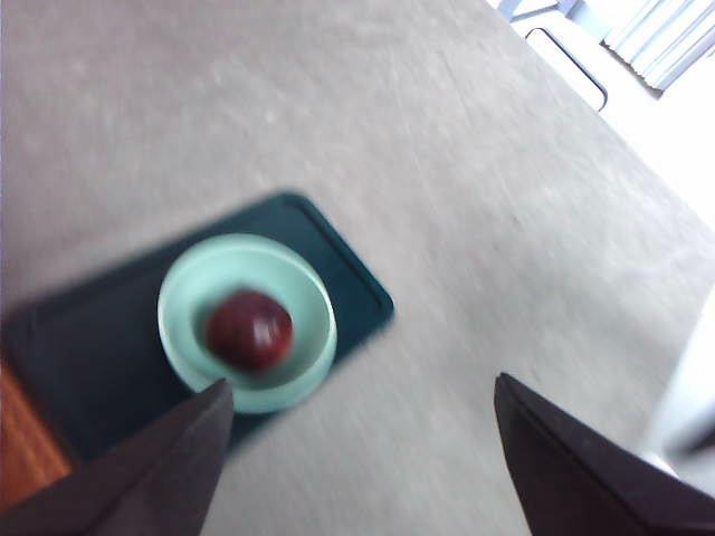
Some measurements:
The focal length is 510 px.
The TCP must translate sideways to align with the teal bowl near (227, 262), by 10.7 cm to the left.
Along the camera's viewing axis, the teal bowl near (227, 262) is 38.8 cm out.
